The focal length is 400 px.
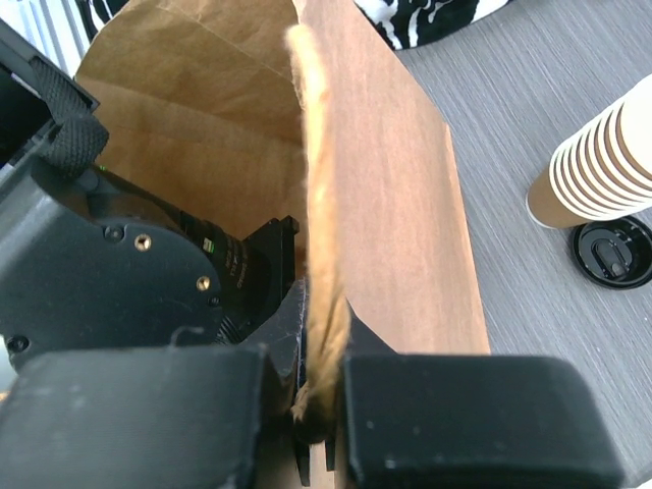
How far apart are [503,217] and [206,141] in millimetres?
343

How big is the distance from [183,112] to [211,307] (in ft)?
0.62

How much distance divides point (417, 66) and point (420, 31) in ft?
0.14

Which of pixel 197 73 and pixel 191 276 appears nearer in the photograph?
pixel 191 276

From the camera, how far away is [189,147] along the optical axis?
0.31m

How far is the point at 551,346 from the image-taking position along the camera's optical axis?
43.4 cm

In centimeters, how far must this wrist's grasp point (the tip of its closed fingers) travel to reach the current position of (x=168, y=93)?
17.5

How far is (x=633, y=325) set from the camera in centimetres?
43.4

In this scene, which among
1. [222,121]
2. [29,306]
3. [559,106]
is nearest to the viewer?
[29,306]

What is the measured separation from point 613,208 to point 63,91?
39.5cm

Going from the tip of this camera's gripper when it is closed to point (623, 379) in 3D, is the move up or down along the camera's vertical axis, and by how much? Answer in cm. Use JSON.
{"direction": "down", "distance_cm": 12.7}

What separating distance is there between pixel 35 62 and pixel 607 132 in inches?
13.93

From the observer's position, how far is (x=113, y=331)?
0.12 metres

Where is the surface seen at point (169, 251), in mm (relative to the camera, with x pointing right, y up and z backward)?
(-47, -2, -118)

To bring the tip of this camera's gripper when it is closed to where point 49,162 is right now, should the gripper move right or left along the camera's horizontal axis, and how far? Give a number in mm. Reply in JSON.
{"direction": "left", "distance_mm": 90}

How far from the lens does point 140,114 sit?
257mm

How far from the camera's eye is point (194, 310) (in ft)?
0.42

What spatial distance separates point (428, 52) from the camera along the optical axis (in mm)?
520

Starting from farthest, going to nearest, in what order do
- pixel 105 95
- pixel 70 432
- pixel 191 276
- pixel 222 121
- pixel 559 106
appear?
pixel 559 106 > pixel 222 121 > pixel 105 95 > pixel 191 276 > pixel 70 432

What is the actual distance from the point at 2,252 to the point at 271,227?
0.508ft

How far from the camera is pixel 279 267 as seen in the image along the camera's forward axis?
0.744 ft

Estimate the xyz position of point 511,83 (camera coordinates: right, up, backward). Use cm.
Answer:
(23.5, 20.5, -50.4)

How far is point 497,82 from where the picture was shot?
0.51 meters

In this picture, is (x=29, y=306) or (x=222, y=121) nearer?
(x=29, y=306)

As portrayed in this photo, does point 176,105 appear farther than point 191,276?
Yes

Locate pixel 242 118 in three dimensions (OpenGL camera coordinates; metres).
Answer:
(-0.063, 0.093, -0.294)

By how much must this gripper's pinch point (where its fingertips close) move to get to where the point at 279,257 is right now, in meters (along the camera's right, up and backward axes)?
(-0.025, 0.010, -0.081)
